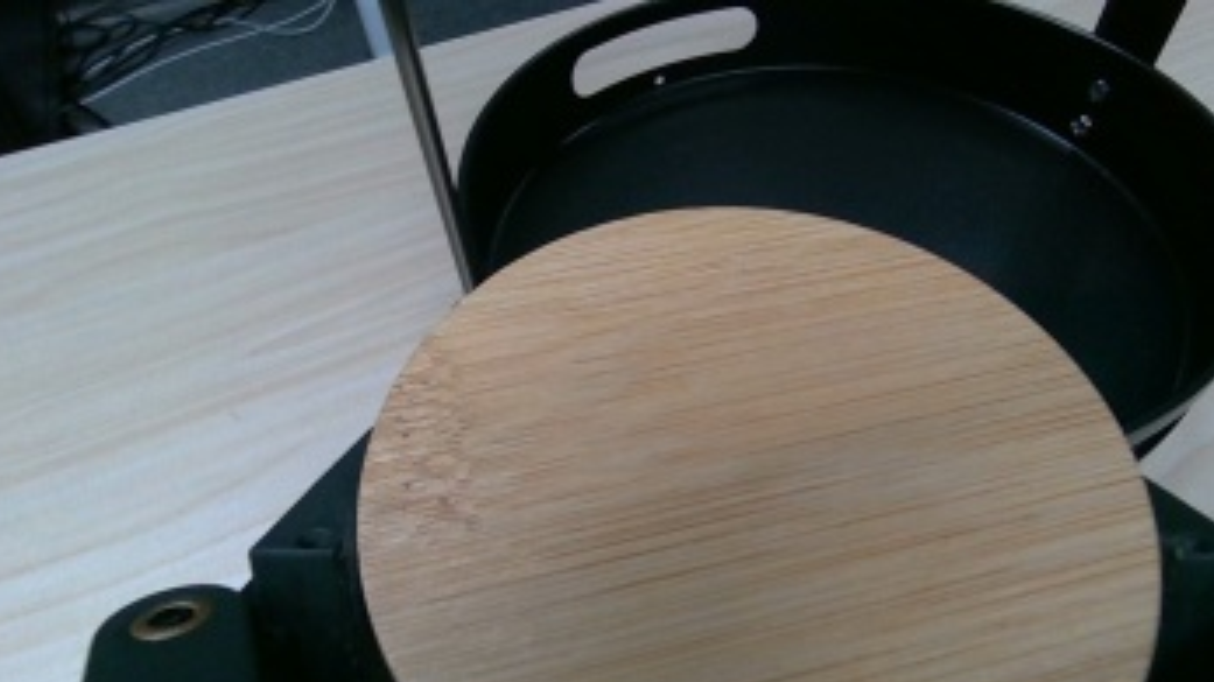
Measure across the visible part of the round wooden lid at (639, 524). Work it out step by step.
True size ≈ 7.4 cm
Opposite edges: (362, 524), (1152, 524)
Size in the image = 1152 - 362 = 790 px
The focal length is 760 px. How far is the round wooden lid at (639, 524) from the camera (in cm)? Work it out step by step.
Depth = focal length · true size / size in the image = 760 · 7.4 / 790 = 7.1 cm
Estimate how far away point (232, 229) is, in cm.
30.3
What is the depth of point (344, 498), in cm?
8.3
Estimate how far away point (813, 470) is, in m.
0.073
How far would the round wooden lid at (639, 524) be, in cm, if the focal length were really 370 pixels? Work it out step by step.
Depth = focal length · true size / size in the image = 370 · 7.4 / 790 = 3.5 cm
